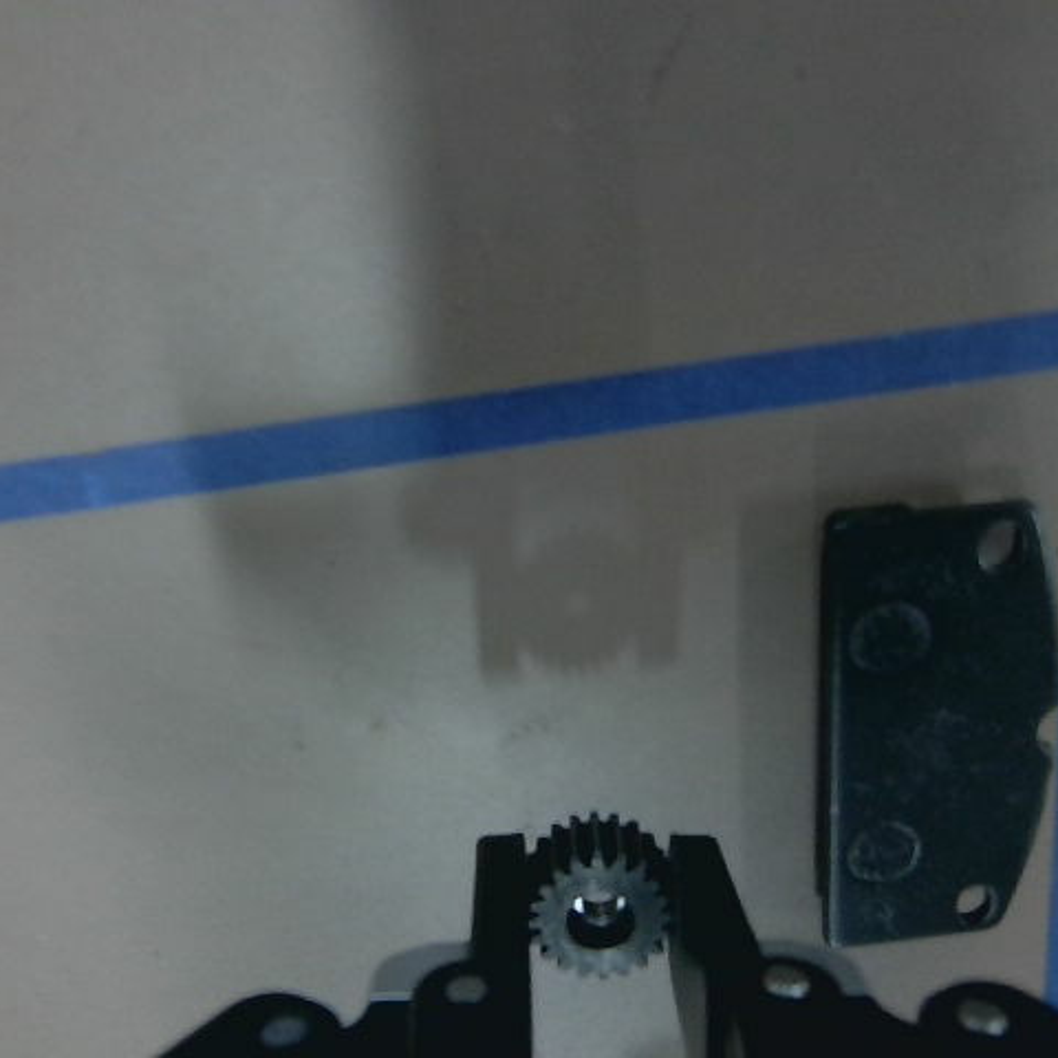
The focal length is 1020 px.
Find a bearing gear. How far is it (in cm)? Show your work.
Pixel: (602, 904)
Endpoints: (600, 818), (600, 975)
Apparent span = 975 - 818 = 157 px
Real span ≈ 2.2 cm
Distance from the camera = focal length * real span / apparent span = 1020 * 2.2 / 157 = 14.3 cm
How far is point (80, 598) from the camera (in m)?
0.17
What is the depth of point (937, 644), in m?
0.18
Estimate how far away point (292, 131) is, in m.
0.15
